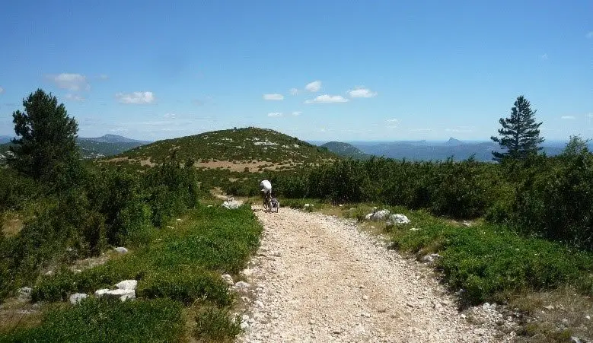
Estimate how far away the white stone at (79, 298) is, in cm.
782.0
